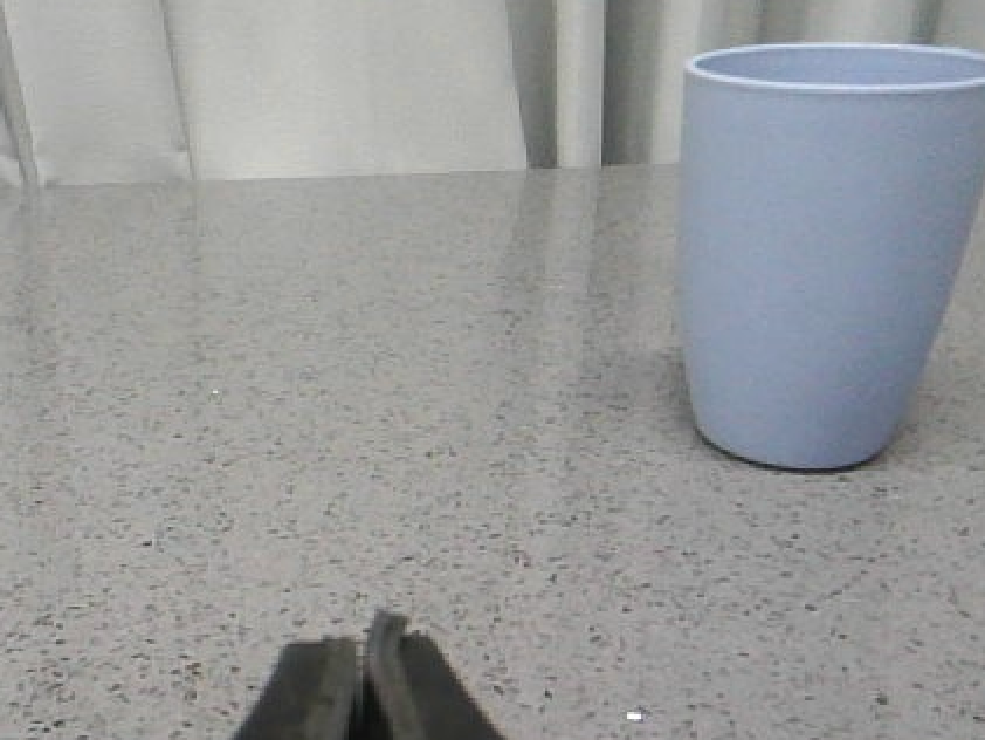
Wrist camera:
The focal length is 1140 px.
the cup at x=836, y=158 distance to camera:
26.9 centimetres
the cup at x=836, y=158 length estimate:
11.9 centimetres
